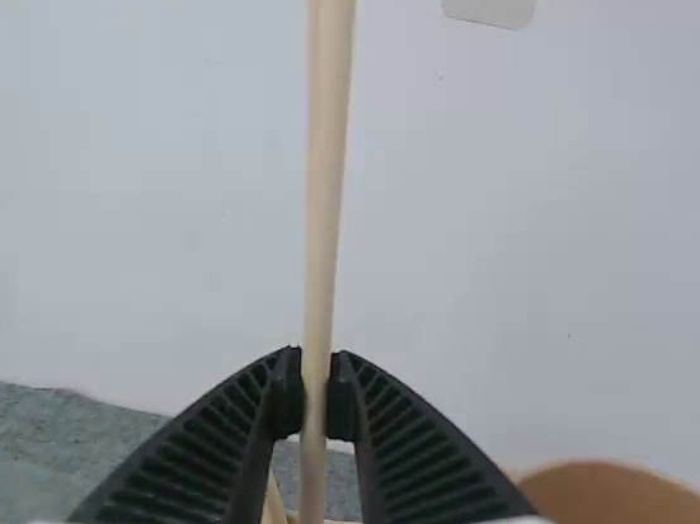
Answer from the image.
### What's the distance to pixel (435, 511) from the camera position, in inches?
Around 3.3 inches.

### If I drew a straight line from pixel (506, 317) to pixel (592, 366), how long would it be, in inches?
It comes to 2.7 inches.

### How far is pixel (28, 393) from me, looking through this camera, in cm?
It's 49.2 centimetres away.

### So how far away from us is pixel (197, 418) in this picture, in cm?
It's roughly 10.0 centimetres from the lens.

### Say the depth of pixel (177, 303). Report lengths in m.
Its depth is about 0.462 metres.

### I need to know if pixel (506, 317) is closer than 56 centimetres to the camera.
Yep

